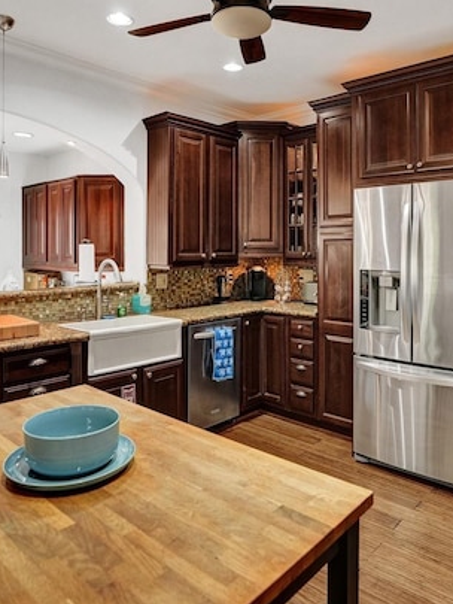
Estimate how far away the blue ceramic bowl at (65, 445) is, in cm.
106.2
